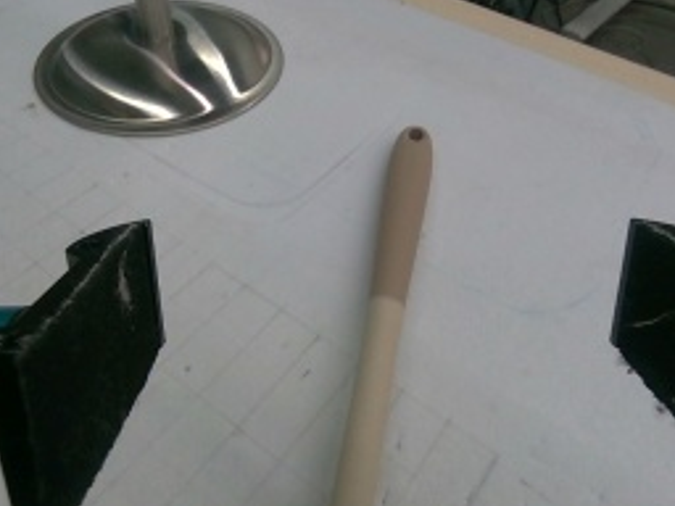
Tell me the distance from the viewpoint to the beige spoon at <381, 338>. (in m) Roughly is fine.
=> 0.21 m, roughly.
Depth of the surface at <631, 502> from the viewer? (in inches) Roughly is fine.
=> 8 in or so.
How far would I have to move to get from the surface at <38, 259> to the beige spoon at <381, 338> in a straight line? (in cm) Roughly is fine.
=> About 15 cm apart.
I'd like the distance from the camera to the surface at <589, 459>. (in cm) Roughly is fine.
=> 20 cm or so.
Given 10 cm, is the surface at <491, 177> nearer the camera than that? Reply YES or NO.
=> NO
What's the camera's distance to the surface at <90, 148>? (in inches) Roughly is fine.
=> Roughly 11 in from the viewpoint.
